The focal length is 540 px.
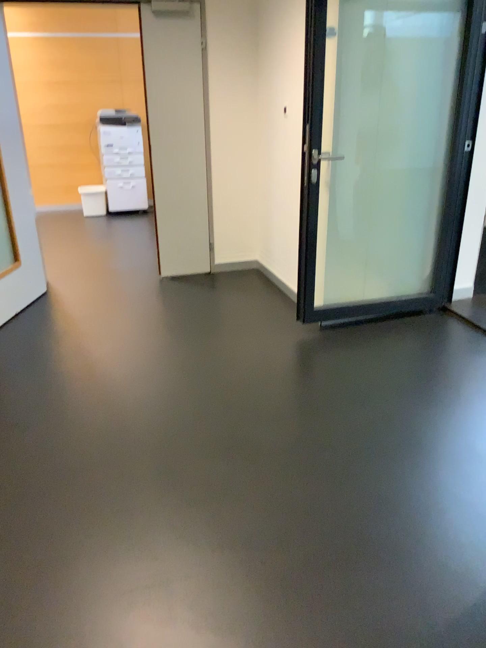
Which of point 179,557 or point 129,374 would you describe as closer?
point 179,557

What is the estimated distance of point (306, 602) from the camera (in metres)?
1.60

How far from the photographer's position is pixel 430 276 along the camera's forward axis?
3.47m

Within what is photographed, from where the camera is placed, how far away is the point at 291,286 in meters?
4.00

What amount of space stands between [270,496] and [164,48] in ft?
10.8

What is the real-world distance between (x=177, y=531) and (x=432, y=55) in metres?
2.77

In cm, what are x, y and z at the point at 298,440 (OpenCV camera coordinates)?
(25, 54, 235)

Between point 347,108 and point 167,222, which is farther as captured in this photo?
point 167,222

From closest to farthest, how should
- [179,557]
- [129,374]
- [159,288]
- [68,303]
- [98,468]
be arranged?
[179,557]
[98,468]
[129,374]
[68,303]
[159,288]

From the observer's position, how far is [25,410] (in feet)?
8.69

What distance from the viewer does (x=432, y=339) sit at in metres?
3.23

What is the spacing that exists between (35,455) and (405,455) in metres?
1.56

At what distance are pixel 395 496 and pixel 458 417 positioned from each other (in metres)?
0.65

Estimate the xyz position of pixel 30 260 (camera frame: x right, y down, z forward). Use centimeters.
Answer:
(-153, -41, 388)

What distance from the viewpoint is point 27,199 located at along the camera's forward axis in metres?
3.82

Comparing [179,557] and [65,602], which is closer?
[65,602]

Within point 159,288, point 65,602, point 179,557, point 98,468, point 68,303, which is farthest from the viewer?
point 159,288

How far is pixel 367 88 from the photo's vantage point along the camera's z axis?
2982 millimetres

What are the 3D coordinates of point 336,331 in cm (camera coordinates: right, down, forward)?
(60, 9, 341)

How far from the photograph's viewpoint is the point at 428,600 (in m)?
1.59

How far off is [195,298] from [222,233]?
2.53 ft

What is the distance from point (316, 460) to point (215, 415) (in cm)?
57

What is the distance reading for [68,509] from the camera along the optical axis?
200 centimetres
